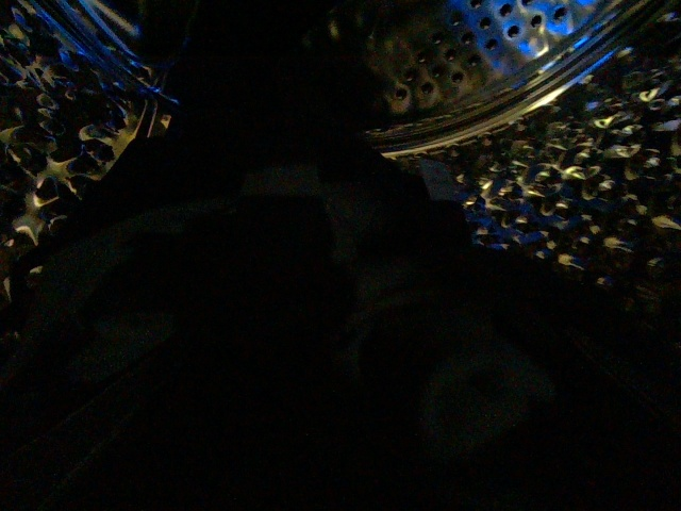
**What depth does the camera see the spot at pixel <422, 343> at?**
Looking through the camera, the spot at pixel <422, 343> is about 3.8 inches away.

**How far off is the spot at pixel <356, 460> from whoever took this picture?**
Looking through the camera, the spot at pixel <356, 460> is about 3.2 inches away.

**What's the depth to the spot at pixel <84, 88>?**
Judging by eye, the spot at pixel <84, 88> is 11.0 inches from the camera.

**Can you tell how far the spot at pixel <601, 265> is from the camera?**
The z-distance from the camera to the spot at pixel <601, 265> is 11.1 inches.

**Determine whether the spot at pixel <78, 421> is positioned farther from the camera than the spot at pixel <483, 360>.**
no

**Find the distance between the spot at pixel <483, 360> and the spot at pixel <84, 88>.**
The 3D distance between the spot at pixel <483, 360> and the spot at pixel <84, 88> comes to 12.0 inches.

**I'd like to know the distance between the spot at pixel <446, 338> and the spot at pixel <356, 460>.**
From the spot at pixel <446, 338> to the spot at pixel <356, 460> it is 1.3 inches.

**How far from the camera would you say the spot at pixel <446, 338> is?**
The depth of the spot at pixel <446, 338> is 3.8 inches.

